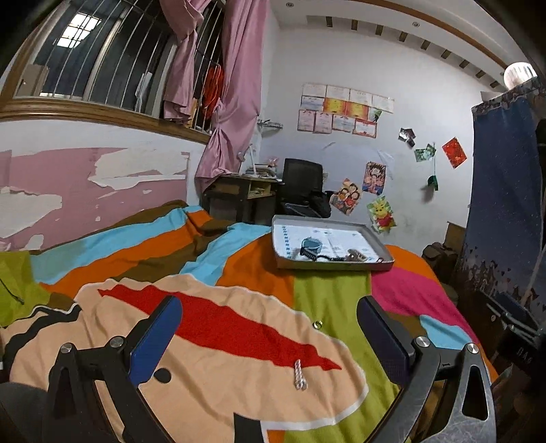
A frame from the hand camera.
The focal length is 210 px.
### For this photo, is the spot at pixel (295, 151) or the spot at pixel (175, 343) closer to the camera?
Of the spot at pixel (295, 151) and the spot at pixel (175, 343), the camera is closer to the spot at pixel (175, 343).

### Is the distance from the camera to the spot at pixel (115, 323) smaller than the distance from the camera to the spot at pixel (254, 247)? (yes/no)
yes

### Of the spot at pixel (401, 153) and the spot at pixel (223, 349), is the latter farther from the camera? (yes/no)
no

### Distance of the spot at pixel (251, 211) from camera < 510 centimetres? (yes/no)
yes

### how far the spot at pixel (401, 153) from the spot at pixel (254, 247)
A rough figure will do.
A string stretched from the spot at pixel (401, 153) to the spot at pixel (254, 247) would measure 235 centimetres.

